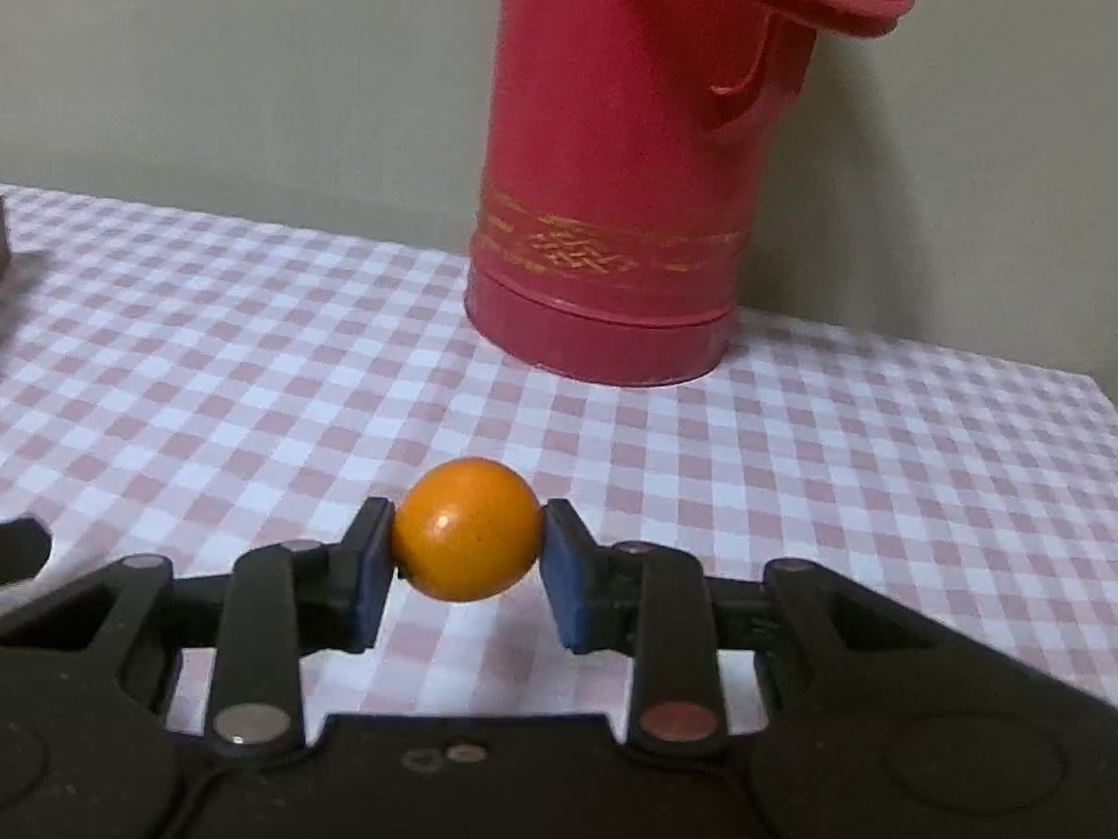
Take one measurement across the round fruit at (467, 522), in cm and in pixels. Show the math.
Physical size: about 2.8 cm
Endpoints: (467, 458), (467, 601)
Size in the image = 601 - 458 = 143 px
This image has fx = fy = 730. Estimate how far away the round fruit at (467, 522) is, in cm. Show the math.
Depth = focal length * physical size / size in the image = 730 * 2.8 / 143 = 14.3 cm
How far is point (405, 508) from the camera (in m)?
0.138
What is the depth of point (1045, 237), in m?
0.388
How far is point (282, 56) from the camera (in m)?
0.477
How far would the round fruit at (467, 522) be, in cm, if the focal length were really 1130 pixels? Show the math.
Depth = focal length * physical size / size in the image = 1130 * 2.8 / 143 = 22.1 cm
